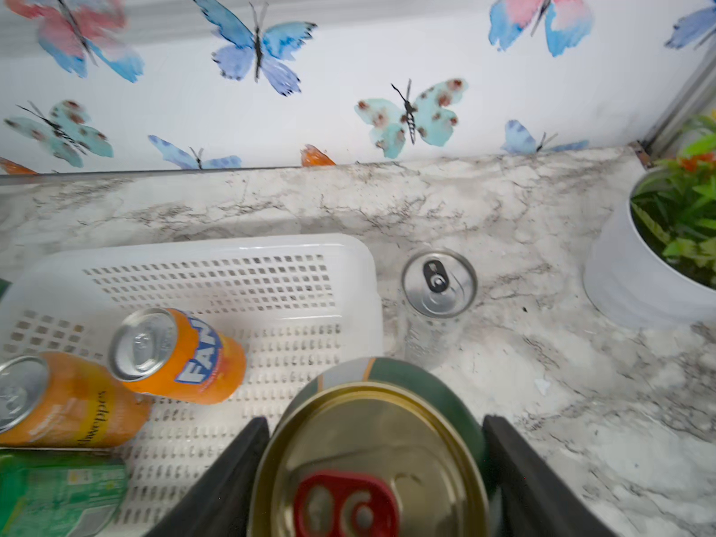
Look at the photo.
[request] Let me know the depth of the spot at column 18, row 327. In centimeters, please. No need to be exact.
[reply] 28
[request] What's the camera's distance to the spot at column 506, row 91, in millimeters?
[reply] 389
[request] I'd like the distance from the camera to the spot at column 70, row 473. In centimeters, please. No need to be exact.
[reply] 24
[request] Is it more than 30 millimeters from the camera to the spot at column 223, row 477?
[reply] yes
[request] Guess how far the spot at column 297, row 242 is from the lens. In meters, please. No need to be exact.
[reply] 0.29
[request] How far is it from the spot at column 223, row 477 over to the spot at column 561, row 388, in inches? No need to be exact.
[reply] 13
